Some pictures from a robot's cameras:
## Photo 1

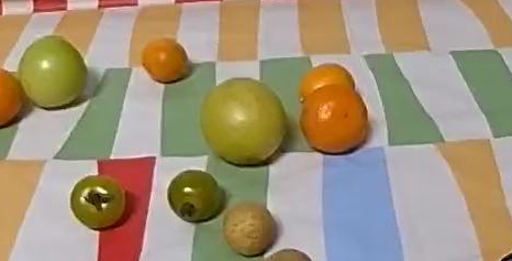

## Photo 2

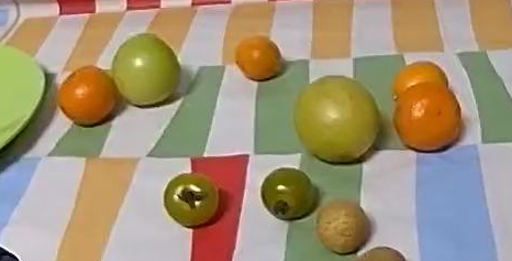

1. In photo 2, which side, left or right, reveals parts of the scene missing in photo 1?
left
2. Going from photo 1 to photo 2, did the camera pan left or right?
left
